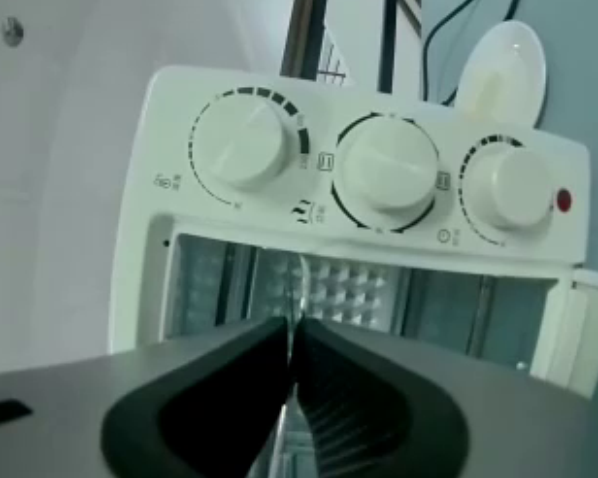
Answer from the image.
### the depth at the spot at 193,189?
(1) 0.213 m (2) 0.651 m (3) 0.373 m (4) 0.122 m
4

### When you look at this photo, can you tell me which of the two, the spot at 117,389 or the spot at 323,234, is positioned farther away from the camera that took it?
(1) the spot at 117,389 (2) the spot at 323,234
2

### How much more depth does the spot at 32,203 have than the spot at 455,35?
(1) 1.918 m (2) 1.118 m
1

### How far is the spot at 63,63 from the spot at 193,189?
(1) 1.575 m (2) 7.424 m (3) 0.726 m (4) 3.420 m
4

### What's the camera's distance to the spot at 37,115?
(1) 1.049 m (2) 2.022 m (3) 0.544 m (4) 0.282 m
2

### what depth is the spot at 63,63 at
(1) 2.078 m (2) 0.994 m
1

